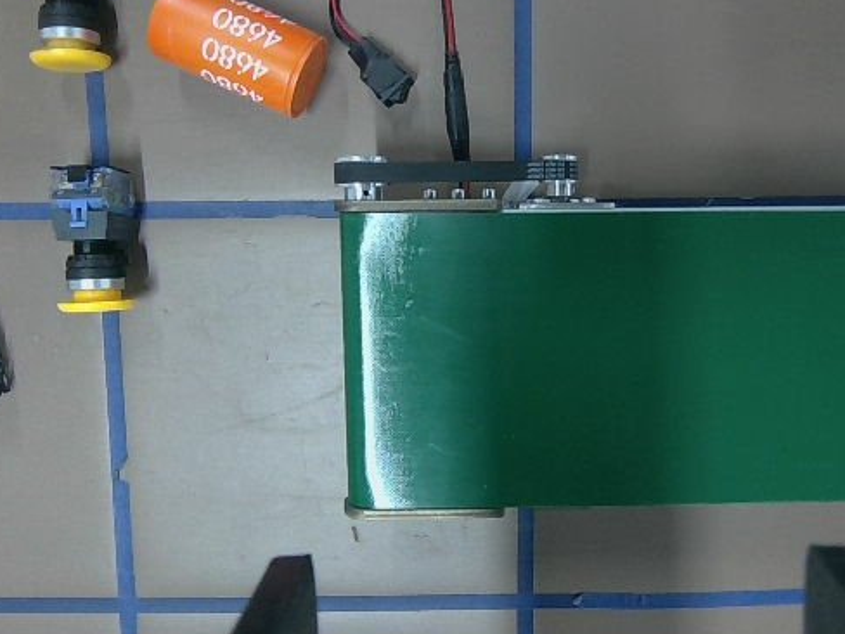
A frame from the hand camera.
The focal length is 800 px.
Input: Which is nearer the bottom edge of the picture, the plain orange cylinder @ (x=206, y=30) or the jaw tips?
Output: the jaw tips
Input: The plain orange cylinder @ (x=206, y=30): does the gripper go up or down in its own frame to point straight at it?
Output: up
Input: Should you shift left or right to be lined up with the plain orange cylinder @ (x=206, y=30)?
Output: left
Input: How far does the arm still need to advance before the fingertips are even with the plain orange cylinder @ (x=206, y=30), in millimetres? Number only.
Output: 259
